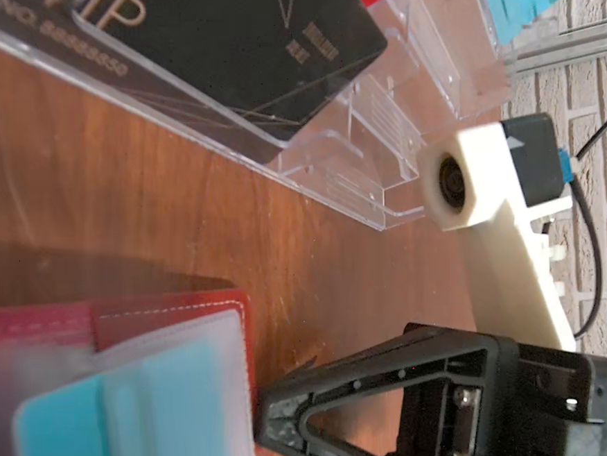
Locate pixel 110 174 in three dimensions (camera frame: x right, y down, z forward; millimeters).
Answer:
(-43, -10, 121)

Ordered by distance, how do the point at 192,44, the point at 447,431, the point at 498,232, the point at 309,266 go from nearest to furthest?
the point at 192,44 < the point at 447,431 < the point at 498,232 < the point at 309,266

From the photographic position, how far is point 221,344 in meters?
0.132

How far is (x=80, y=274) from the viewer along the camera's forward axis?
0.110 metres

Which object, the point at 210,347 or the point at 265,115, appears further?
the point at 265,115

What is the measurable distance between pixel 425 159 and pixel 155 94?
10.1 centimetres

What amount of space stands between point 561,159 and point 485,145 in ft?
0.151

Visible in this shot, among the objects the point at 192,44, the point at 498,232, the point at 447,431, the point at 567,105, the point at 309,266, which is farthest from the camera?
the point at 567,105

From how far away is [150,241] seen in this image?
12.8 centimetres

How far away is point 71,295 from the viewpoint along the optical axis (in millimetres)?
108

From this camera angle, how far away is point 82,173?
0.379ft

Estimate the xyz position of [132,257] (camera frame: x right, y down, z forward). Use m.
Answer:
(-0.040, 0.008, 0.122)

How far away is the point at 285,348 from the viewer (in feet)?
0.553

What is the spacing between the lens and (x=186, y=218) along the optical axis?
139mm

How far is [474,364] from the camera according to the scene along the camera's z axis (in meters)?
0.146

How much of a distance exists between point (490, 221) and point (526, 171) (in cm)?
2.1

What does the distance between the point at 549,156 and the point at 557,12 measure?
646 millimetres

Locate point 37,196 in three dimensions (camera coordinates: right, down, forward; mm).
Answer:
(-51, -4, 107)

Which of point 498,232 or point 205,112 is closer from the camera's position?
point 205,112

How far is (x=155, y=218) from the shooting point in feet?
0.426

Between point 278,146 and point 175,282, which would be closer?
point 175,282

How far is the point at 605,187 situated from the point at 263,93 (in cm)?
70.4

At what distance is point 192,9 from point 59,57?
0.028 meters
